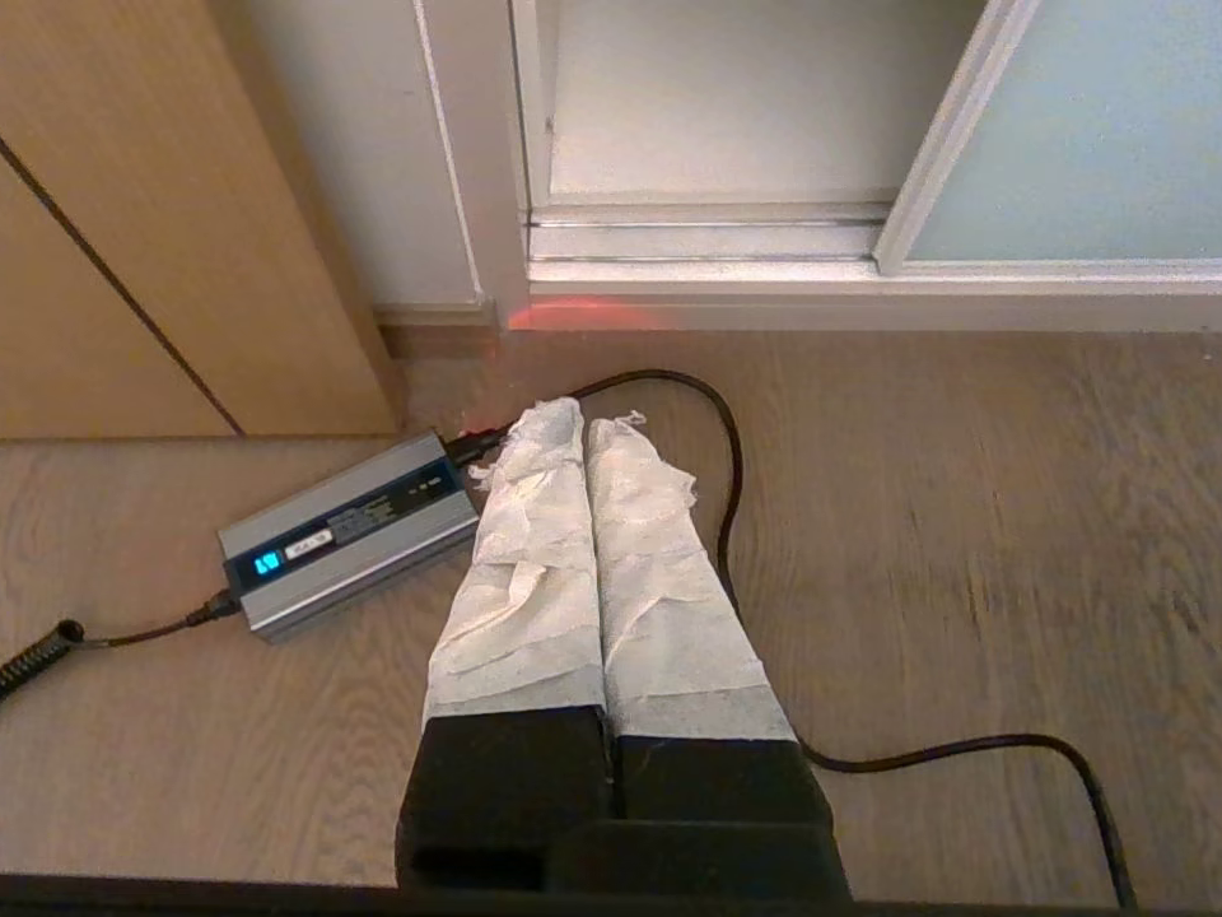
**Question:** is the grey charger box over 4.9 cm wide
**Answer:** yep

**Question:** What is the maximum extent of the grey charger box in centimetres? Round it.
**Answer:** about 23 cm

